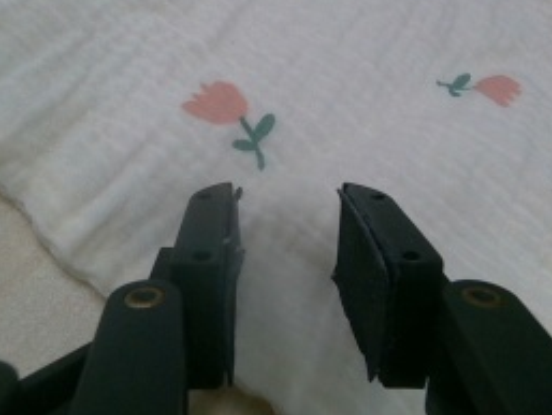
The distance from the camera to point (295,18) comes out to 6 inches.
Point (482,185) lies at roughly 6 inches from the camera.
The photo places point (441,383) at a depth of 3 inches.
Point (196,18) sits 6 inches from the camera.
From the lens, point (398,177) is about 5 inches away.
